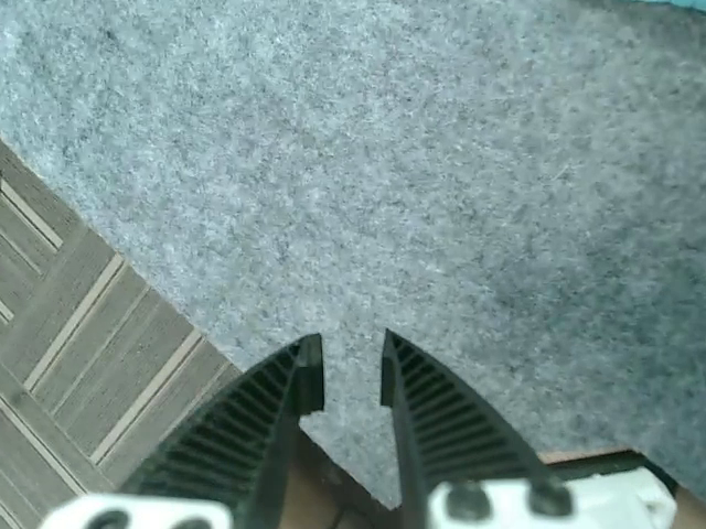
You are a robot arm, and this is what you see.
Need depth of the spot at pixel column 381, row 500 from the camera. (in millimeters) 211
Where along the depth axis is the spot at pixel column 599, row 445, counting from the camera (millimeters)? 183
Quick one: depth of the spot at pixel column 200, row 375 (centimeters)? 102.5
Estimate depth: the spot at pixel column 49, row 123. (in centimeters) 23.3
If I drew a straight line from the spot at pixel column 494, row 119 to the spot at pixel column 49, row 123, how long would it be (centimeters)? 20.0
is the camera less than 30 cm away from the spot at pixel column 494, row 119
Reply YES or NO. YES.
